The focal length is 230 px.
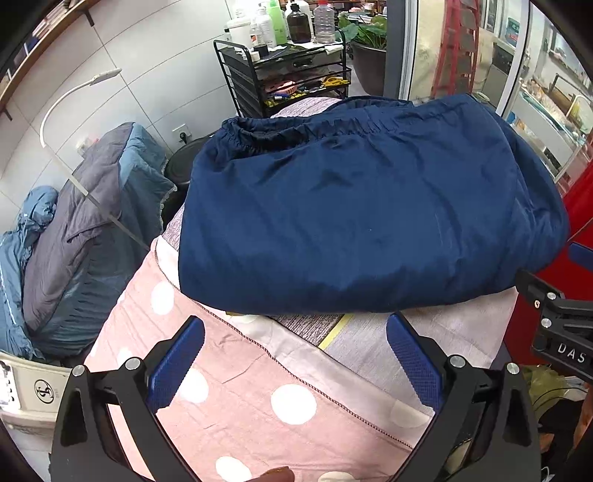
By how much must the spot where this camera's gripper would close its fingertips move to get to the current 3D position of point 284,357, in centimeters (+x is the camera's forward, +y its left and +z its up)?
(19.3, 2.0, -13.2)

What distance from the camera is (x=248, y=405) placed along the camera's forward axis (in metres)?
0.30

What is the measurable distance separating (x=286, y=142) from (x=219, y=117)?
3.856 ft

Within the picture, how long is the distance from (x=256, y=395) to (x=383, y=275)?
288 millimetres

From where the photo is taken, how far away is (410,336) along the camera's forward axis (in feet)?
0.28

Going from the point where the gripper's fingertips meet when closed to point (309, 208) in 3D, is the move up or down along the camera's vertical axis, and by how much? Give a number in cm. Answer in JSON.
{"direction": "up", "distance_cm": 7.1}

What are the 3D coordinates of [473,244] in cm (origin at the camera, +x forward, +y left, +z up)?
(16.1, -16.0, 0.5)

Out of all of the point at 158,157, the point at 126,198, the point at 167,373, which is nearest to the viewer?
the point at 167,373

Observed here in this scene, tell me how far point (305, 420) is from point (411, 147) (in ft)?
1.36

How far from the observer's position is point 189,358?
0.09m

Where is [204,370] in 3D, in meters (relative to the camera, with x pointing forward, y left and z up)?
(0.336, 0.164, -0.214)

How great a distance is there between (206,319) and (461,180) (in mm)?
438

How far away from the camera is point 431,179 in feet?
0.67

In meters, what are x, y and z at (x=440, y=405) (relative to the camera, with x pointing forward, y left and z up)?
(0.051, -0.048, -0.052)

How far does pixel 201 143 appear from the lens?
0.96 meters

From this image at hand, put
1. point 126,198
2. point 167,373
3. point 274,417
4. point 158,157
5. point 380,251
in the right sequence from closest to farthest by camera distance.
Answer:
point 167,373, point 380,251, point 274,417, point 126,198, point 158,157

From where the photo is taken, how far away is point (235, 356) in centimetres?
34.1

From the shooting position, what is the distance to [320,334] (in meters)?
0.33

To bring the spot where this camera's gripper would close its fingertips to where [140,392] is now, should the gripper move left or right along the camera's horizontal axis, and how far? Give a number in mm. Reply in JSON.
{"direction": "left", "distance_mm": 51}

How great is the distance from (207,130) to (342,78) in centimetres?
86.7

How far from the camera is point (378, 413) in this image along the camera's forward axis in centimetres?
26.0

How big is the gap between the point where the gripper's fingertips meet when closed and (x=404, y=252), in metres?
0.11

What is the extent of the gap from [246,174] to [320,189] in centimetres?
7.6

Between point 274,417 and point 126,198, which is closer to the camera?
point 274,417

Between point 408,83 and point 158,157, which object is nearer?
point 158,157

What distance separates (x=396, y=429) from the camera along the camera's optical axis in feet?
0.79

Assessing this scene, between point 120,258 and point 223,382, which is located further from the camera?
point 120,258
